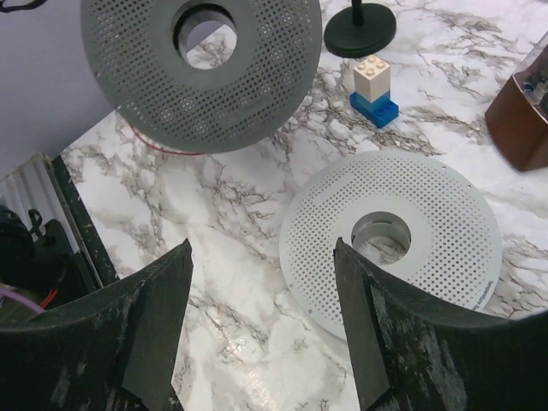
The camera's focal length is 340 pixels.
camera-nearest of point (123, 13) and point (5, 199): point (123, 13)
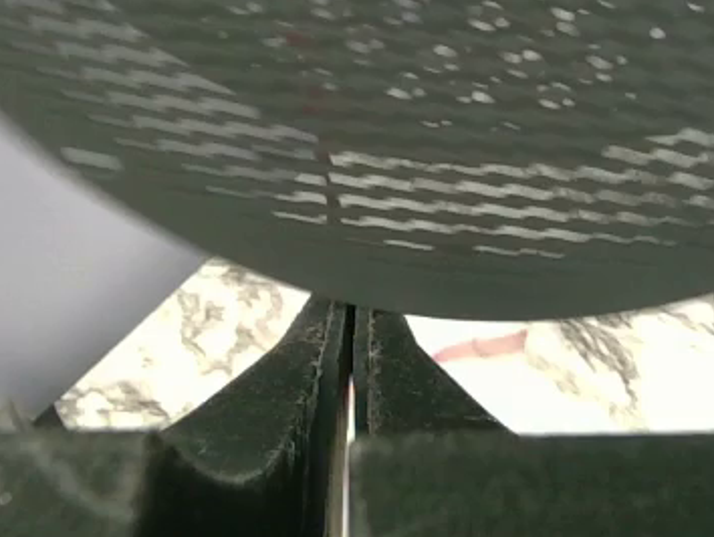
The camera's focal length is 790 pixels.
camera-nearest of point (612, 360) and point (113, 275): point (612, 360)
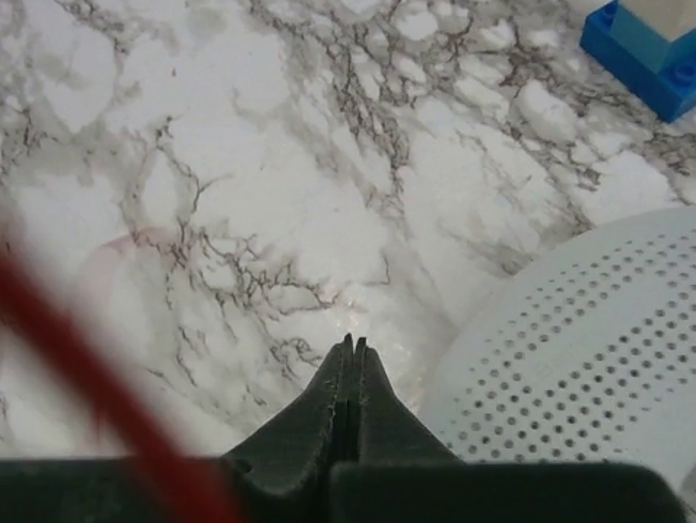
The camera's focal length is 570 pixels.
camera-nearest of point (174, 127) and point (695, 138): point (695, 138)
